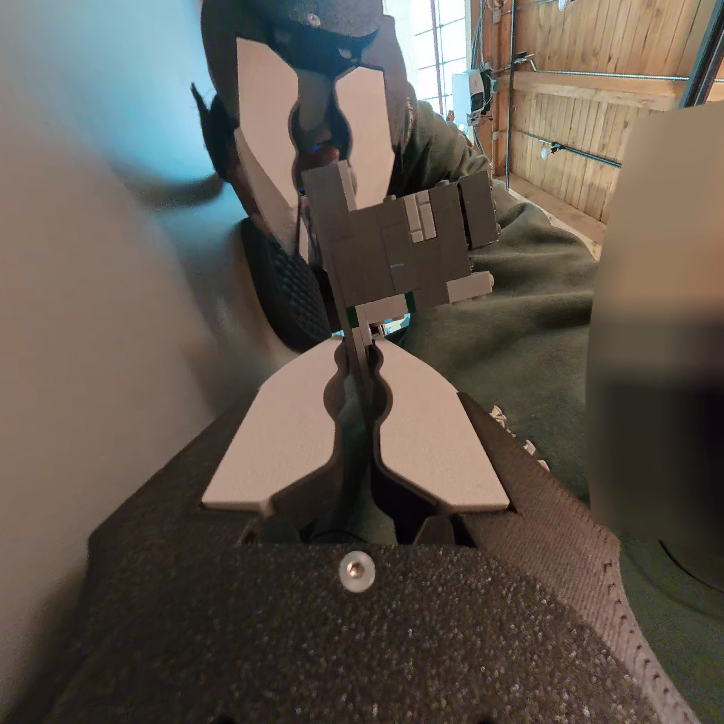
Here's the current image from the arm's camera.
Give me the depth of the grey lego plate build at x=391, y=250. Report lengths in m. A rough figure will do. Approximately 0.11 metres.
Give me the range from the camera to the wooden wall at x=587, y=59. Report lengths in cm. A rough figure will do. It's roughly 298 centimetres from the lens.
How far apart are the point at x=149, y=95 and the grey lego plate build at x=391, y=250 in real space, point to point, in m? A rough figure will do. The distance is about 0.20 metres.
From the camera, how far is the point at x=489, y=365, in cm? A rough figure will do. 24 centimetres from the camera.
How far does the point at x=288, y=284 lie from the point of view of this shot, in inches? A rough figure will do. I'd estimate 11 inches.
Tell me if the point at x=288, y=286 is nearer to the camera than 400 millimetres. Yes.
